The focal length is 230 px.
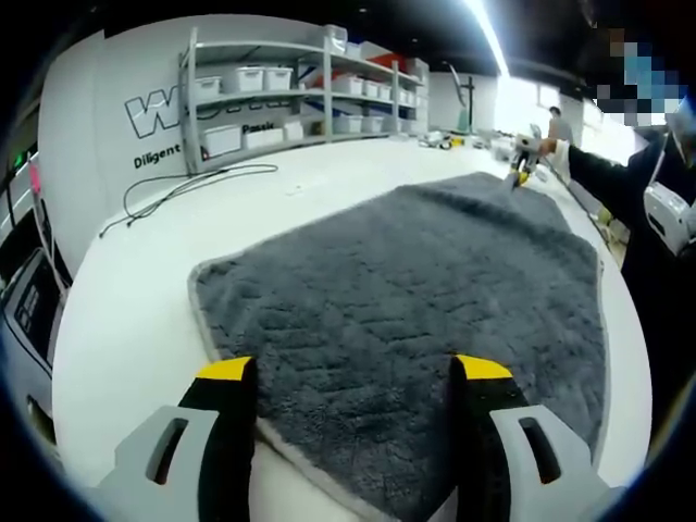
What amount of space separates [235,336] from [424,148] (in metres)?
1.151

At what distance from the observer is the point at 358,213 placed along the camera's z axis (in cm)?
28.6

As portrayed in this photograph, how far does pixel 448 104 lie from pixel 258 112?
4.428 meters

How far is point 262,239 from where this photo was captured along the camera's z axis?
0.809ft

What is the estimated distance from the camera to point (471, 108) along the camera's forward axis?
1.676 m

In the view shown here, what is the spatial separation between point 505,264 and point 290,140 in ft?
8.571

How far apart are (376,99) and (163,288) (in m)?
3.556

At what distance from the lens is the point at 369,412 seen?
95mm

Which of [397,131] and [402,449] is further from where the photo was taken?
[397,131]

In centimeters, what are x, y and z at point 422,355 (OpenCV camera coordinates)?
(4.1, 5.5, 12.0)

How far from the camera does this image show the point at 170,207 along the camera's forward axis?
1.337 feet

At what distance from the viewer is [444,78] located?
396.1 cm

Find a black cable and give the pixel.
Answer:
(179, 190)

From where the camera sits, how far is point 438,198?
0.329 m

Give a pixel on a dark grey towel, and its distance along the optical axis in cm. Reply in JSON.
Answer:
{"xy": [424, 293], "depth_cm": 16.3}

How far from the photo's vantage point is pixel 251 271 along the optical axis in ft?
0.596

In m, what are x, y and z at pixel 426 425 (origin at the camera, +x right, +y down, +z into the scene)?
(0.036, 0.080, 0.086)

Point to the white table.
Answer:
[131,315]

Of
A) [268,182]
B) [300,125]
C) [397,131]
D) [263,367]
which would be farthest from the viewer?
[397,131]

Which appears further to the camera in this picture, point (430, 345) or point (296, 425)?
point (430, 345)
